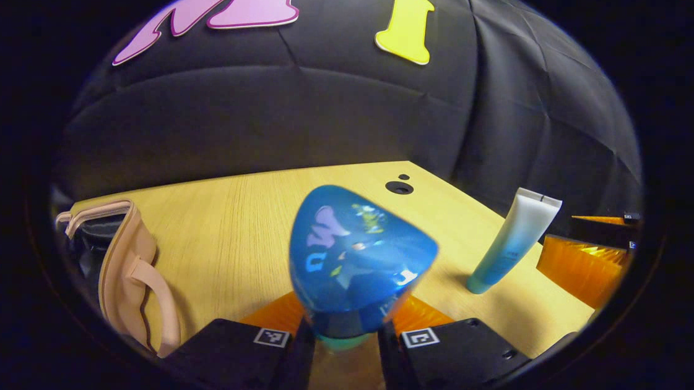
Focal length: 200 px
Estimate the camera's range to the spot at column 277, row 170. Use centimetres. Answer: Looks like 38.7cm.
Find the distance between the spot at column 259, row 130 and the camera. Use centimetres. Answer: It's 31.5cm away.
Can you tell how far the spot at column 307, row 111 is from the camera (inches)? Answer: 12.9in or so.
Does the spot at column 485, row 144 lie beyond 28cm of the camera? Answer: yep
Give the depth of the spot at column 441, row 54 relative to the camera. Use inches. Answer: That's 13.0in.
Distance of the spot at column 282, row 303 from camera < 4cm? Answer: nope
